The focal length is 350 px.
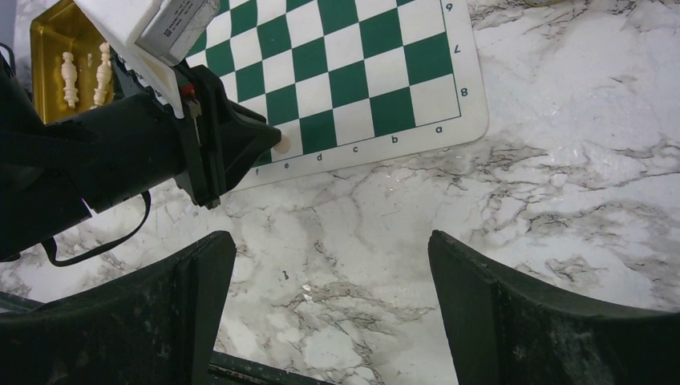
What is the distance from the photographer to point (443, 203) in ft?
0.928

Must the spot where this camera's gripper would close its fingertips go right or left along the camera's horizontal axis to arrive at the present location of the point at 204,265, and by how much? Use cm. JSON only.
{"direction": "left", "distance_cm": 4.2}

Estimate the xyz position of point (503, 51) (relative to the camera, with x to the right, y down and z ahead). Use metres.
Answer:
(0.126, -0.111, 0.269)

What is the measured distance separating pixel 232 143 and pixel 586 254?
0.873 ft

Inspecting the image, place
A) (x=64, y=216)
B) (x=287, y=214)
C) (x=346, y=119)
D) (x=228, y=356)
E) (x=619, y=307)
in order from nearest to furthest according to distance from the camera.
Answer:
(x=619, y=307)
(x=64, y=216)
(x=346, y=119)
(x=287, y=214)
(x=228, y=356)

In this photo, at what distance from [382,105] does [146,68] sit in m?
0.193

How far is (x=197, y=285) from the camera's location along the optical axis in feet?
0.369

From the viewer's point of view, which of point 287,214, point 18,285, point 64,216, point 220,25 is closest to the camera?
point 64,216

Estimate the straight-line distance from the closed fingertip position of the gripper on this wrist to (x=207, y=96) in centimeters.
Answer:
12.1

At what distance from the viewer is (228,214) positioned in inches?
14.81

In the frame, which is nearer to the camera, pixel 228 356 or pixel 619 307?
pixel 619 307

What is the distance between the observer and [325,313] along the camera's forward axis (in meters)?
0.322

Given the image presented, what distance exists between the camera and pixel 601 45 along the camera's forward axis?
0.243 m

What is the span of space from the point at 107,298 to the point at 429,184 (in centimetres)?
24.7

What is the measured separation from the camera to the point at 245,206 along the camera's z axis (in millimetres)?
367

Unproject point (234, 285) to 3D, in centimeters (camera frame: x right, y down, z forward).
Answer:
(-11.4, 9.7, 36.9)

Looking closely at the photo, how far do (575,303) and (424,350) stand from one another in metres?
0.236

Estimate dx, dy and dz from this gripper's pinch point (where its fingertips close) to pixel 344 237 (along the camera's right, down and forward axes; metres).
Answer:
(0.007, 0.020, 0.169)

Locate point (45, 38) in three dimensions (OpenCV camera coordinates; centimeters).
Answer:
(-41.6, -21.9, 48.3)

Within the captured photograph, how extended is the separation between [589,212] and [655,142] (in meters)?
0.060

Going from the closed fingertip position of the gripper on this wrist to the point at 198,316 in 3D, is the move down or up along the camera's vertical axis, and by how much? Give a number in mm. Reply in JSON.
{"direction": "down", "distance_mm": 21}

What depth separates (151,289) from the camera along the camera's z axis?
0.087 m

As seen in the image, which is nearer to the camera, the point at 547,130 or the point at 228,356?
the point at 547,130

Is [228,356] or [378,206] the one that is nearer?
[378,206]

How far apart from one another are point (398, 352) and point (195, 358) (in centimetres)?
21.9

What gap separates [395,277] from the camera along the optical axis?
0.972 ft

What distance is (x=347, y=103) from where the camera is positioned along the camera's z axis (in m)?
0.322
